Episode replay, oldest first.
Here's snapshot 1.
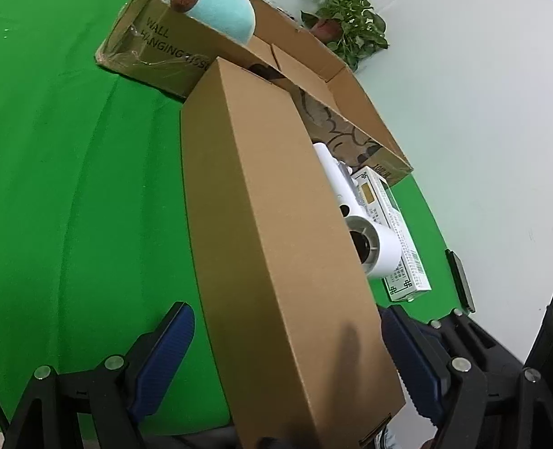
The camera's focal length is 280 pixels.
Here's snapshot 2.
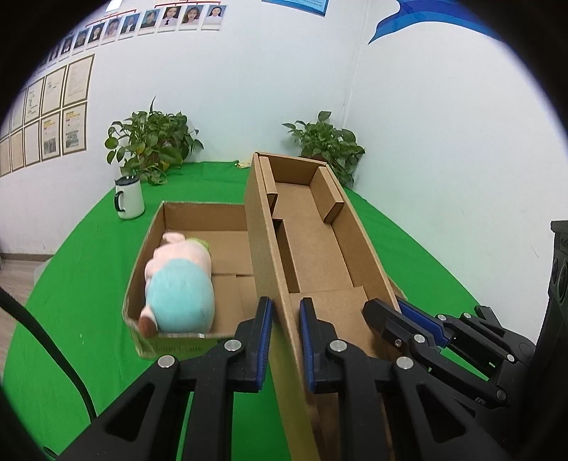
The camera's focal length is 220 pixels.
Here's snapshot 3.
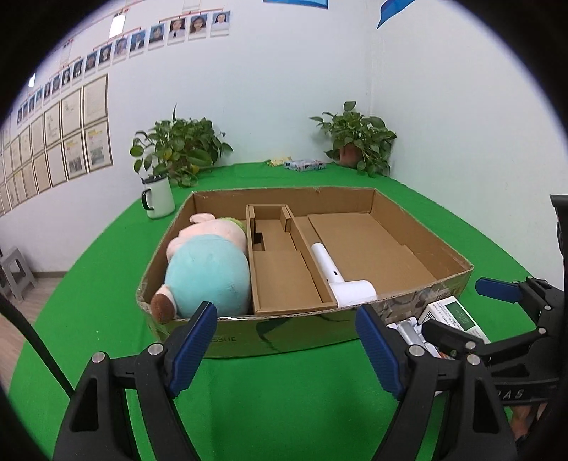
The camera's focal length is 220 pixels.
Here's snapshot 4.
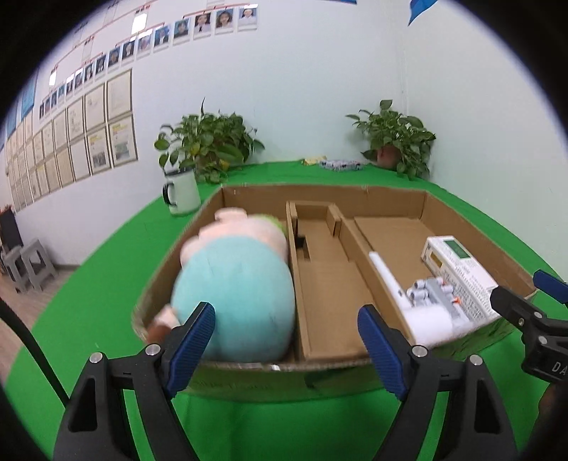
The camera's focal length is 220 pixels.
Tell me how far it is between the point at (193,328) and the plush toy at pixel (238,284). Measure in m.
0.056 m
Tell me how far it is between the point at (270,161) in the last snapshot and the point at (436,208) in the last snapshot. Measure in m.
0.953 m
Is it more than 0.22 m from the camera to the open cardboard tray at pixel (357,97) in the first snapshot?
yep
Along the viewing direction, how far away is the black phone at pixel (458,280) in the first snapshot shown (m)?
0.573 m
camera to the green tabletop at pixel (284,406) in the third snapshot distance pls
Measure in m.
0.168 m
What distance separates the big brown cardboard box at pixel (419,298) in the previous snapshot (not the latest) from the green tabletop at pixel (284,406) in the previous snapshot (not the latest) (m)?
0.190 m
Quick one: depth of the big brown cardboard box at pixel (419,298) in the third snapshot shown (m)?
0.218 m
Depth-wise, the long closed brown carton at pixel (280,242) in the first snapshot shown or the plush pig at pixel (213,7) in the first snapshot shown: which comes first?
the long closed brown carton
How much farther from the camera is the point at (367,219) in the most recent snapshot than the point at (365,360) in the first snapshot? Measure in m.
0.303 m
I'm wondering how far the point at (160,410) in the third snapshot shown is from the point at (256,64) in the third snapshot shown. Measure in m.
1.356 m
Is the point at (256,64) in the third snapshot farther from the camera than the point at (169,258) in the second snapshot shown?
yep
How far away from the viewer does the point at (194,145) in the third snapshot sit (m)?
0.878 m
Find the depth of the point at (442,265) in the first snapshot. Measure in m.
0.565 m
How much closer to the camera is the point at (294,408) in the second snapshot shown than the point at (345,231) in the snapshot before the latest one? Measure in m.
0.369 m
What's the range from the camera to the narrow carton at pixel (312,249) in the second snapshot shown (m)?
0.170 m
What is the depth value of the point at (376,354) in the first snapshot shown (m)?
0.132 m
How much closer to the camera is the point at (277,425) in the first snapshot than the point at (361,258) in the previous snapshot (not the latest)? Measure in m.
0.270 m
